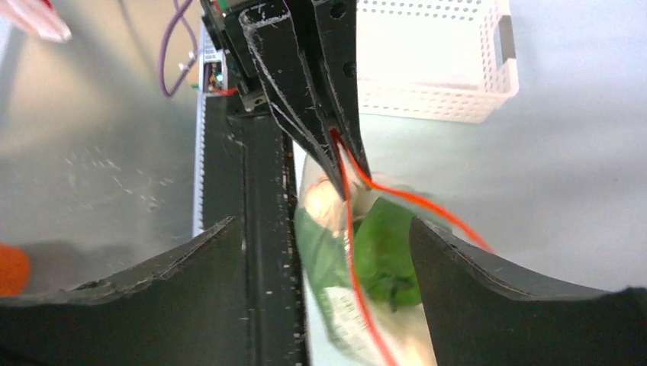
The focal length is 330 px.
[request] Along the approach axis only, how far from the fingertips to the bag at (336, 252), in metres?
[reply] 0.026 meters
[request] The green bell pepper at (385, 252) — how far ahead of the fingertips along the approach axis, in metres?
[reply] 0.019 meters
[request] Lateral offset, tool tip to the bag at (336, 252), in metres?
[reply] 0.008 meters to the right
